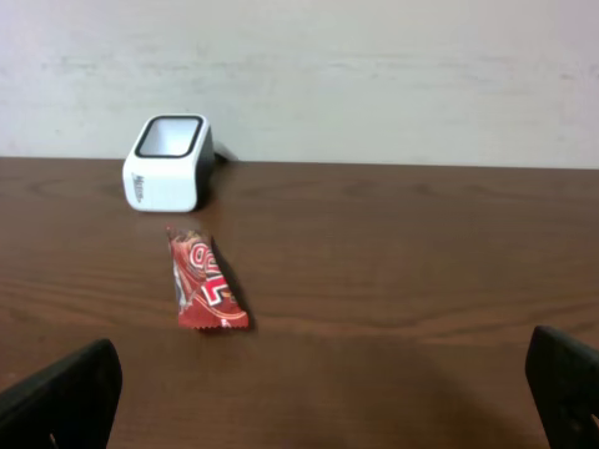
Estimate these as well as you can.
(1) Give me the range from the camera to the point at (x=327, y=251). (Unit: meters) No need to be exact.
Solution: Roughly 0.42 meters.
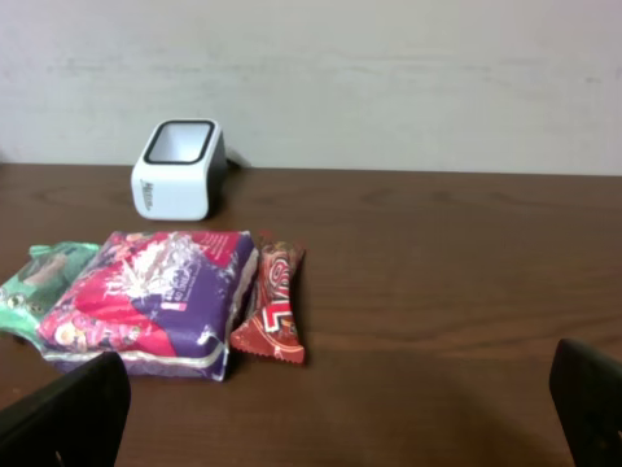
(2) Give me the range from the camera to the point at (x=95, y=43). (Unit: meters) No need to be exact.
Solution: Roughly 0.56 meters.
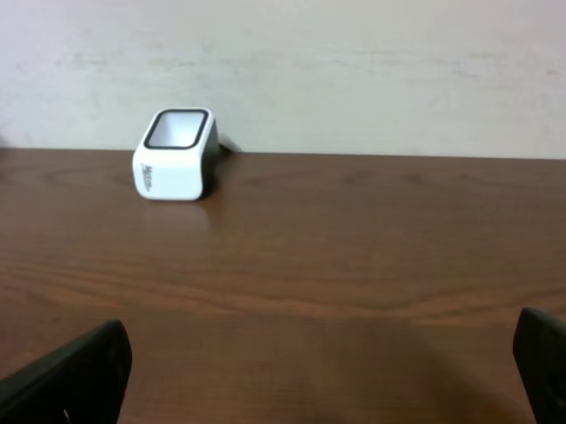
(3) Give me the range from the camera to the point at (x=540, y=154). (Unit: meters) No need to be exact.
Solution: Roughly 0.54 meters.
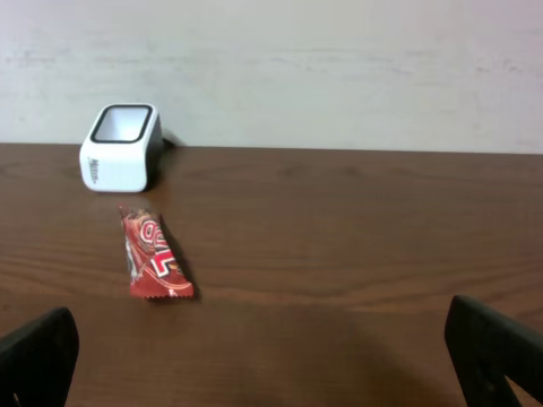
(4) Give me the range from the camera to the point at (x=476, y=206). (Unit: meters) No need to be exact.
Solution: Roughly 0.46 meters.
